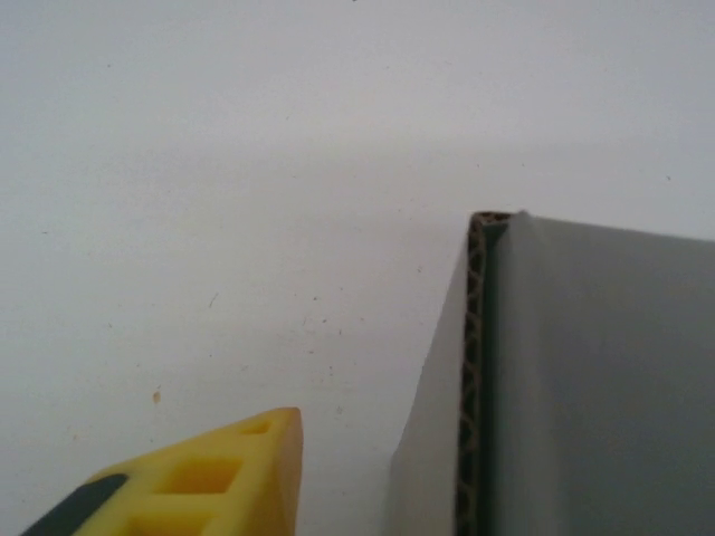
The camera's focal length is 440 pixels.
Operator: How far is point <21, 325> located from point <390, 132>? (in centimetres) Digits only.
Robot: 16.3
Operator: does point <298, 275> sit further than 20 cm away from the lens
(Y/N)
Robot: N
Operator: Say the depth of point <58, 217>. (in centimetres) Digits only.
Robot: 17.6
Operator: Can you measure point <151, 505> to point <298, 275>? (in centimetres) Digits only.
Robot: 10.5
Operator: how far between point <279, 97> and point <58, 217>
(in centimetres) Digits only.
Robot: 11.2
Operator: How much deeper does point <685, 140> sit in the image than point <21, 325>? (in centimetres) Digits only.
Robot: 4.7
Operator: Okay, point <390, 132> versus point <151, 505>: which one's closer to the camera?
Robot: point <151, 505>
Operator: what is distance of point <279, 97> to the camera
(in centimetres) Digits only.
Robot: 21.6
